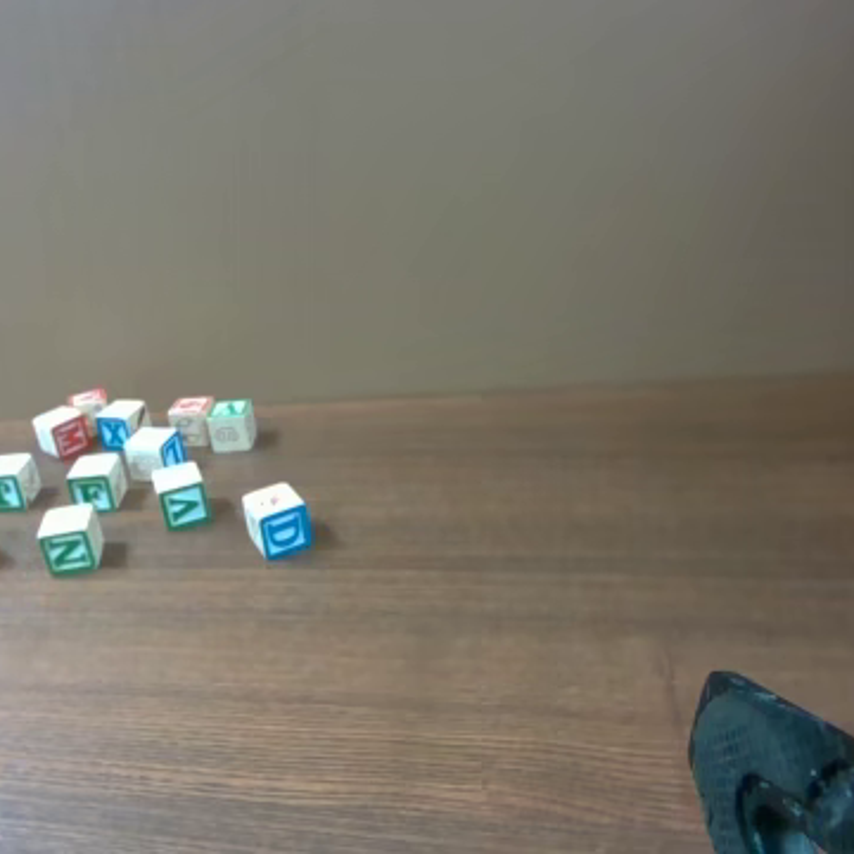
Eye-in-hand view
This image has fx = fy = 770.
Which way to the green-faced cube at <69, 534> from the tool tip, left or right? Left.
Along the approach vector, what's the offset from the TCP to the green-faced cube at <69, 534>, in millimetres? 317 millimetres.
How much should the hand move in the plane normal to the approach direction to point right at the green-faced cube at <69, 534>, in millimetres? 153 millimetres left, then 178 millimetres down.
